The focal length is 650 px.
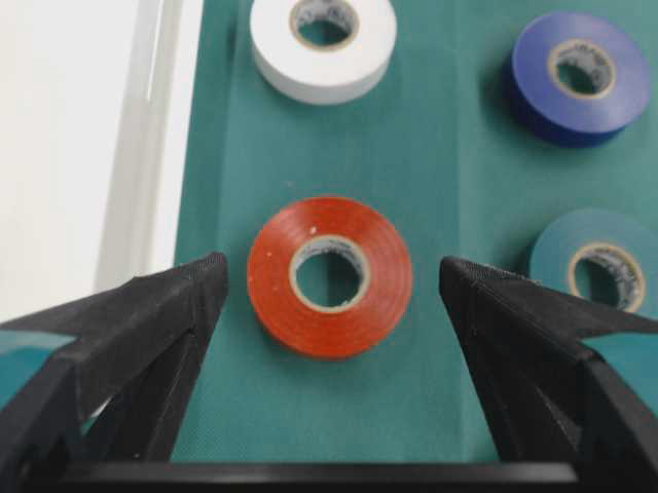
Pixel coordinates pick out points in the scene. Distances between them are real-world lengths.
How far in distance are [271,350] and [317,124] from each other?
0.120 metres

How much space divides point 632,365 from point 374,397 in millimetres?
214

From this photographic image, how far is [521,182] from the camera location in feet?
1.110

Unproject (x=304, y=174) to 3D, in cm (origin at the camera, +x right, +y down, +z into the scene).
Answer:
(-0.7, -3.5, 33.0)

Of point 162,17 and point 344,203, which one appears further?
point 162,17

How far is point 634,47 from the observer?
0.352m

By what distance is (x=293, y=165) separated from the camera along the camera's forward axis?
1.086 ft

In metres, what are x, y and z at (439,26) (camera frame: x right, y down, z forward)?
(0.068, -0.122, 0.367)

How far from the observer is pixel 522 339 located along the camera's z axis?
0.113 metres

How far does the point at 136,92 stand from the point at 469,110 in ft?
0.575

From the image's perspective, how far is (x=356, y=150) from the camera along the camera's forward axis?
0.337 meters

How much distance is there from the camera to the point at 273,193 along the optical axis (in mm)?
325

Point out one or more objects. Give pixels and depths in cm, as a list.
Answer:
- red-orange roll (340, 327): 28.7 cm

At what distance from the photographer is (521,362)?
11.4 cm

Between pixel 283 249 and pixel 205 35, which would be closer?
pixel 283 249

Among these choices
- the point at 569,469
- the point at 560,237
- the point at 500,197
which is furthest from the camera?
the point at 500,197

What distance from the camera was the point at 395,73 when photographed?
354mm

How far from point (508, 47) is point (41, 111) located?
25.3 cm
